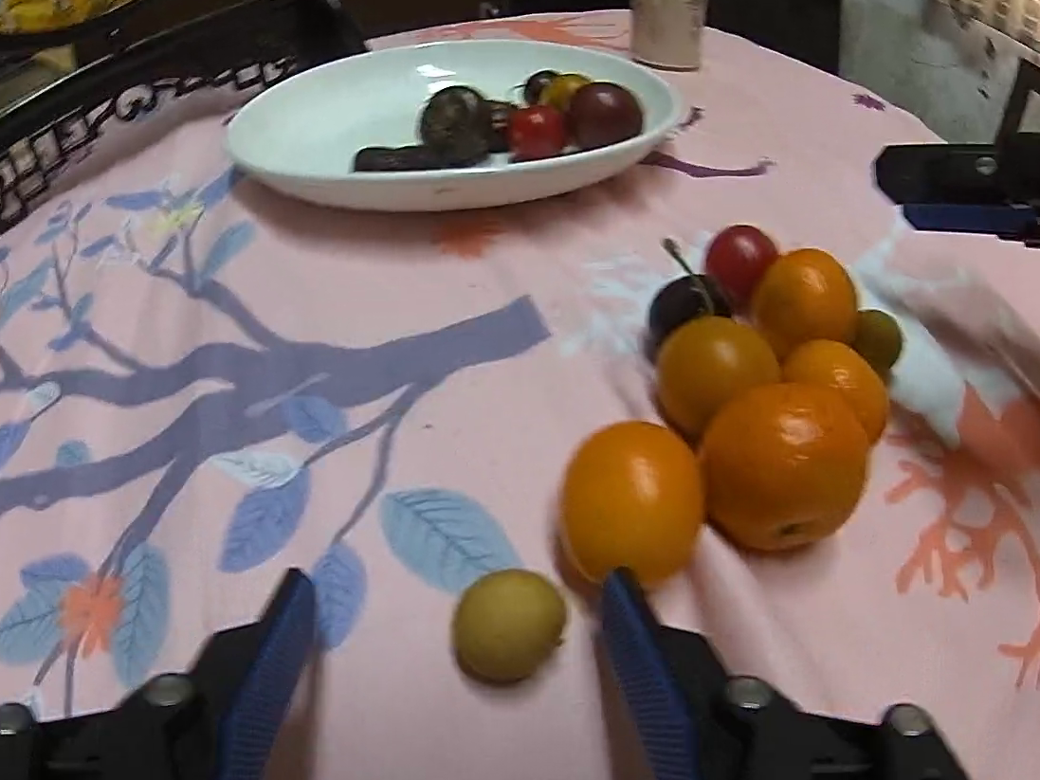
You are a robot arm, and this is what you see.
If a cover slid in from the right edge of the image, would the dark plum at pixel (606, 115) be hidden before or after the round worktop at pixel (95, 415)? Before
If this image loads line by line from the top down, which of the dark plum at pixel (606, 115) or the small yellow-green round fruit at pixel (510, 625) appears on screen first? The dark plum
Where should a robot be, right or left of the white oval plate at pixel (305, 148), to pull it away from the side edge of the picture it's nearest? Right
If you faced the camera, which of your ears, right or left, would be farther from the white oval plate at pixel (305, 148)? Left
